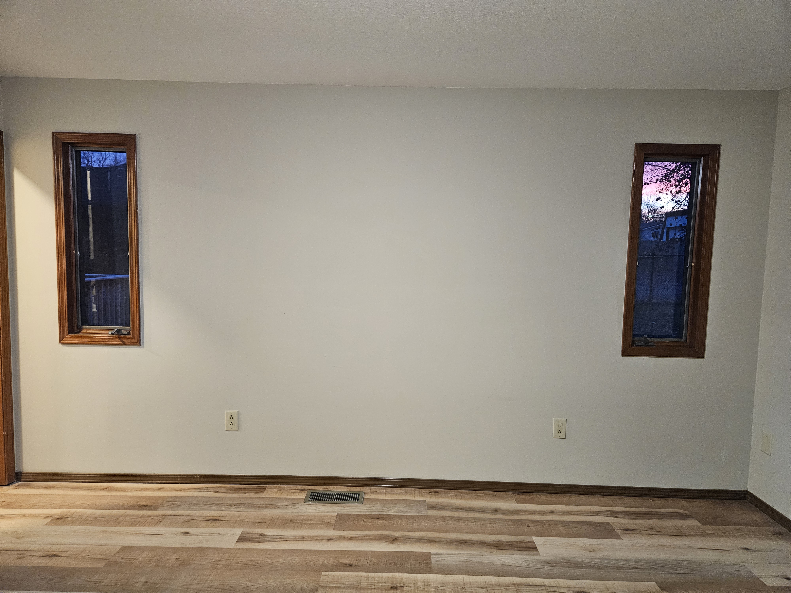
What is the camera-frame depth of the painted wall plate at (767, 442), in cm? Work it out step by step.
Edges: (767, 433), (765, 453)
Physical span parallel to the image plane ≈ 12.0 cm
Span in the image = √((767 - 765)² + (453 - 433)²) = 20 px
Focal length ≈ 530 px
Distance = focal length · physical span / span in the image = 530 · 12.0 / 20 = 318.0 cm
